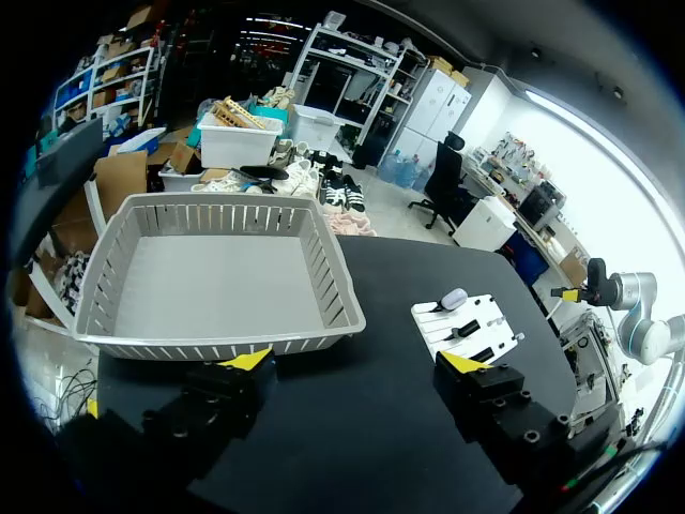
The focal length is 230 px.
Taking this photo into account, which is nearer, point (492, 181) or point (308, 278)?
point (308, 278)

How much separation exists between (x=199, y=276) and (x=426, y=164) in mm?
3780

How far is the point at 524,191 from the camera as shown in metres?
2.53

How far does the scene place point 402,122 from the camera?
2.74 m

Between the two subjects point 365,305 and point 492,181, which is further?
point 492,181

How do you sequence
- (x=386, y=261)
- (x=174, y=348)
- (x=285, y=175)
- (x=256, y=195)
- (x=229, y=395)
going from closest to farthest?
(x=229, y=395) < (x=174, y=348) < (x=256, y=195) < (x=386, y=261) < (x=285, y=175)

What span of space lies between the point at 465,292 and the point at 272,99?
4.769 ft

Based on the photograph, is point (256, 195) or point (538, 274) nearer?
point (256, 195)

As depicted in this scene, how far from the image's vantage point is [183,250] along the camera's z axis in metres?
0.28

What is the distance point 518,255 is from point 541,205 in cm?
73.4

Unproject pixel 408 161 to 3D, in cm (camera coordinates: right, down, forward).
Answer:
(70.8, -153.4, 288.0)

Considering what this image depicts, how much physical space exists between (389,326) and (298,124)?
1.27m

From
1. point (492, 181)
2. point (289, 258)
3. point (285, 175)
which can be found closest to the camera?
point (289, 258)

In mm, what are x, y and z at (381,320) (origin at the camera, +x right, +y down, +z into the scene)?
(37, 81, 352)

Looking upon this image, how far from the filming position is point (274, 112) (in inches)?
40.27

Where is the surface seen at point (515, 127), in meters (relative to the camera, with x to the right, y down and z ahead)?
(2.601, -2.348, 2.500)

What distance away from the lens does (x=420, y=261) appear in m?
0.51

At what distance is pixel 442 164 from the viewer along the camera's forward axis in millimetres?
2075

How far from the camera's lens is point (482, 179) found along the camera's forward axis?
263.1cm

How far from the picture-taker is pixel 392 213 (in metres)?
2.37

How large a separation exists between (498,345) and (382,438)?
1.116 ft

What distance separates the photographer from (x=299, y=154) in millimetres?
1079

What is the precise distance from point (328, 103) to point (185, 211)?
2.83 m
